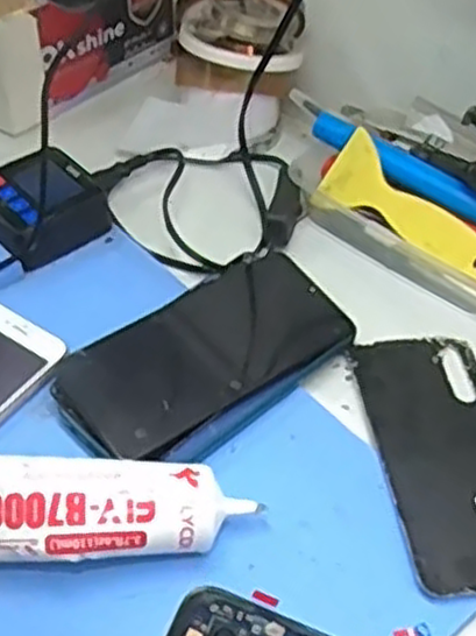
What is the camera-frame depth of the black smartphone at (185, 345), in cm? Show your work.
Edge pixels: (81, 439), (330, 299)
Real span across the view ≈ 15.7 cm
Span in the image = √((330 - 81)² + (439 - 299)²) = 286 px
Focal length ≈ 830 px
Depth = focal length · real span / span in the image = 830 · 15.7 / 286 = 45.6 cm
